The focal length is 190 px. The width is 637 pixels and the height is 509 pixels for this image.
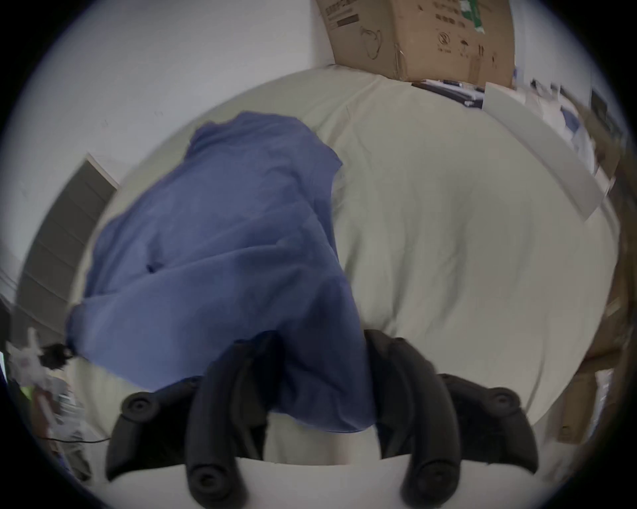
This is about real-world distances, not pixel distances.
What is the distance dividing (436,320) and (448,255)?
0.146 feet

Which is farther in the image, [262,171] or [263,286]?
[262,171]

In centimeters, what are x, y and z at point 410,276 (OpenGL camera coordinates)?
(5.7, -1.3, -10.7)

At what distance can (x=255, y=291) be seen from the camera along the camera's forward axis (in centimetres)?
16.9

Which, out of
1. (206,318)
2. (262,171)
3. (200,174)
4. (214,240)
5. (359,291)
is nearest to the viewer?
(359,291)

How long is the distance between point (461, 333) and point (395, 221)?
0.284ft

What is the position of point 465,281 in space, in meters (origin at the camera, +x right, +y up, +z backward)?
(0.094, -0.017, -0.096)

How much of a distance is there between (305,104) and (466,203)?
12.58 inches

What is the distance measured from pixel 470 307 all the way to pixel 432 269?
0.117ft

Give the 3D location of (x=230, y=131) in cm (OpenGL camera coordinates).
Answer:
(-19.3, 27.1, -32.9)

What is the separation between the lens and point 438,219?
12.0 cm

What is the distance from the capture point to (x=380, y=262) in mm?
116

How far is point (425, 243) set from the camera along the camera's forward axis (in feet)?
0.375

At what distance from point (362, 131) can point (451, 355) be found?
0.767ft

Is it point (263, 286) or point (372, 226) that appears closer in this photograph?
point (372, 226)

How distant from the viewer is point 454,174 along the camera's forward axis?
136 millimetres

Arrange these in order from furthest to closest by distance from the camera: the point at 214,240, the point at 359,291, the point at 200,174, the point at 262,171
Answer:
the point at 200,174 > the point at 262,171 > the point at 214,240 > the point at 359,291

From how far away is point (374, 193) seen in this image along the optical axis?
0.467 feet

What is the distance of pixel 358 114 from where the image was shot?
0.708ft

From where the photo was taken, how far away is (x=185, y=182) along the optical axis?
28.2 cm

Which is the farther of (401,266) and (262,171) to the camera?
(262,171)

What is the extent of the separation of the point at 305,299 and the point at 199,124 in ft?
2.417

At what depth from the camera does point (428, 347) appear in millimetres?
86
